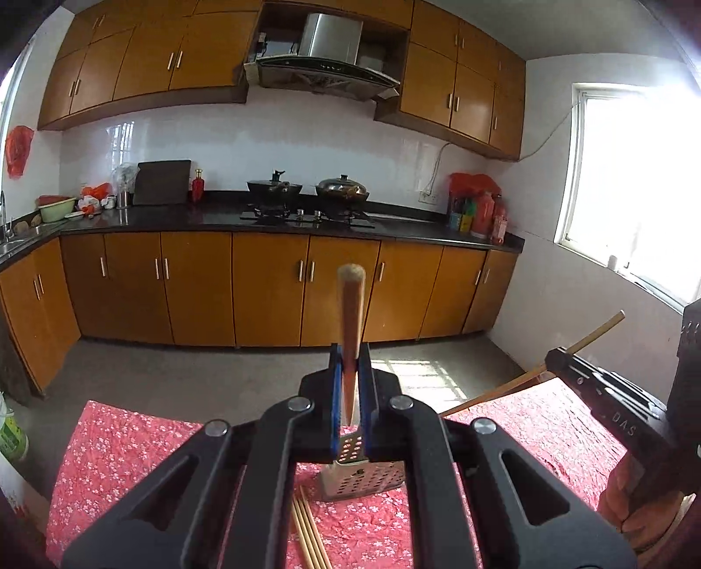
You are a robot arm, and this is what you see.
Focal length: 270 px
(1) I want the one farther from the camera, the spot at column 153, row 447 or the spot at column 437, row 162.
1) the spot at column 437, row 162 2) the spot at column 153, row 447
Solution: 1
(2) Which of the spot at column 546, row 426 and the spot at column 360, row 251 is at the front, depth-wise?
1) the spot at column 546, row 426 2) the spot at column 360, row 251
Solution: 1
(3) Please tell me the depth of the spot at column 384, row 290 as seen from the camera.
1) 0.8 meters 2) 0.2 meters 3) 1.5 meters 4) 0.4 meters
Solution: 3
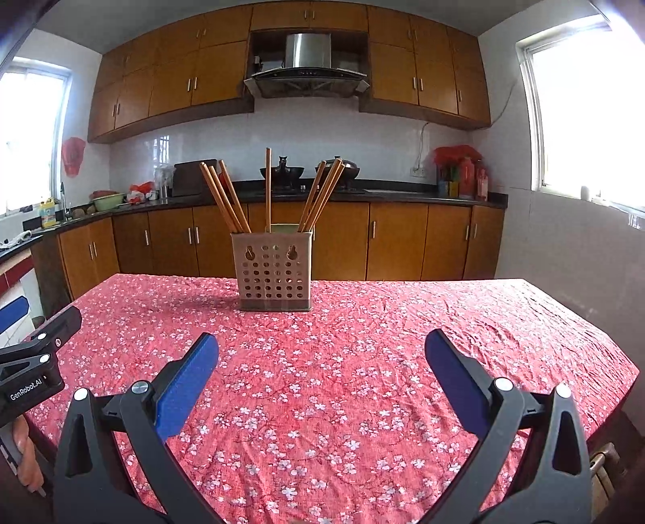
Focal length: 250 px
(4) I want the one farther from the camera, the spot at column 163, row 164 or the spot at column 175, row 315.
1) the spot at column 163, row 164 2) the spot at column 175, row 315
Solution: 1
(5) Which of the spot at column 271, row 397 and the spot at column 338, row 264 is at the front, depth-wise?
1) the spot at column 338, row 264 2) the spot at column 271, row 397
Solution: 2
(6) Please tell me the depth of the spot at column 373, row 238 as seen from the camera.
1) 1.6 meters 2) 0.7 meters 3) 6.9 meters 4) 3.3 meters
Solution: 1
